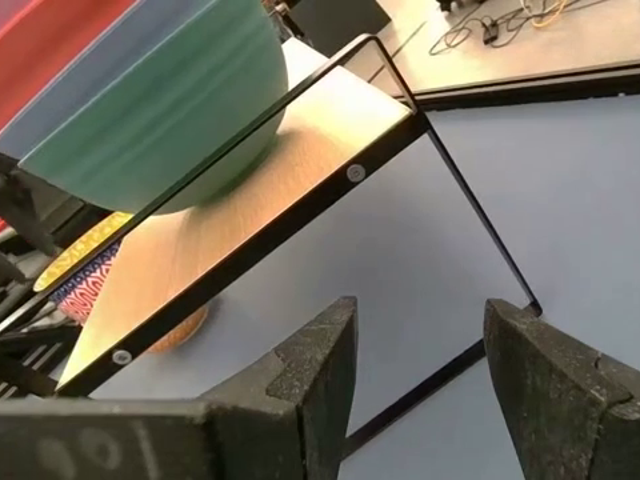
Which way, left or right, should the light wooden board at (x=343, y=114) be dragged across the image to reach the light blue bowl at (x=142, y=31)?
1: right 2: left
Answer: 2
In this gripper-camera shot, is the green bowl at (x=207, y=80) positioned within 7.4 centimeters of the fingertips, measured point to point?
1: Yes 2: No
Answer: 2
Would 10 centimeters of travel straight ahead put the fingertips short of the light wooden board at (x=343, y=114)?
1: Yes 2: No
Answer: 1
